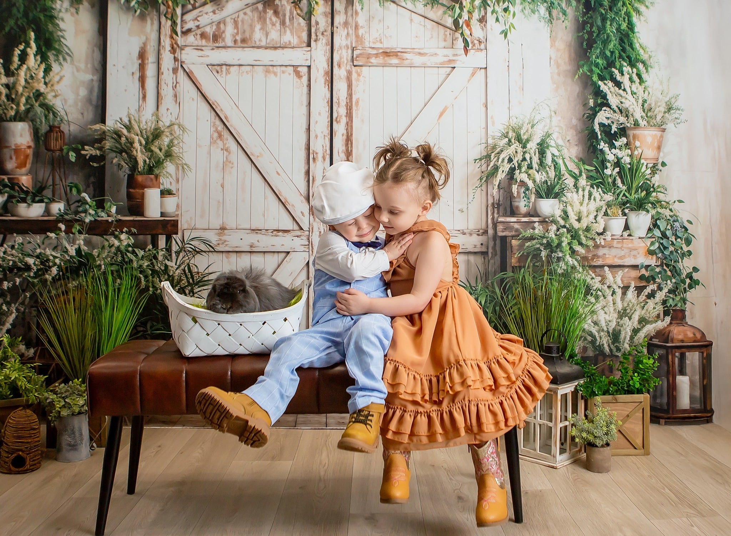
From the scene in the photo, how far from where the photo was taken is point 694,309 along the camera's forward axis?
136 inches

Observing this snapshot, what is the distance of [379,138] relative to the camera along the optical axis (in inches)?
139

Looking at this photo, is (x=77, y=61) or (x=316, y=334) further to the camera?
(x=77, y=61)

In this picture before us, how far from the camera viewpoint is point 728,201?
329 centimetres

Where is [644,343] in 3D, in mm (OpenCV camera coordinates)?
(1380, 372, 2869)

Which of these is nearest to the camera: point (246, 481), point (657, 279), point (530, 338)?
point (246, 481)

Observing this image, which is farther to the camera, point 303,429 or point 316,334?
point 303,429

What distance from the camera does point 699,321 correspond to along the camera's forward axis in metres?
3.44

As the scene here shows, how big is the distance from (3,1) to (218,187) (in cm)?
162

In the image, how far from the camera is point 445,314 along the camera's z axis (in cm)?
190

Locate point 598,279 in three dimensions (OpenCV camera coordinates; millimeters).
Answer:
(1372, 70, 3412)

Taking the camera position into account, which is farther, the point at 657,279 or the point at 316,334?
the point at 657,279

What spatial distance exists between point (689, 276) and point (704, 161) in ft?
2.22

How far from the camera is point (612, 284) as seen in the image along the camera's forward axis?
131 inches

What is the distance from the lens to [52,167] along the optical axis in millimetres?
3473

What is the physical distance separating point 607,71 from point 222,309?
2.89 meters

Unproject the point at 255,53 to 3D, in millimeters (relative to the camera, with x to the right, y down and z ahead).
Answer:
(-654, -1277, 3457)

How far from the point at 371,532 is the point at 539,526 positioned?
572mm

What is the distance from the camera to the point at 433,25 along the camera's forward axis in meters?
3.50

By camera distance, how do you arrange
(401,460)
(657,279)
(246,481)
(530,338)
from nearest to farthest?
(401,460) < (246,481) < (530,338) < (657,279)

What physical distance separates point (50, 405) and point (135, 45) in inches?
83.2

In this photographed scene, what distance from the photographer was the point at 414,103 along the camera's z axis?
11.6 feet

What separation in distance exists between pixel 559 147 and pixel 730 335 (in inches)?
57.1
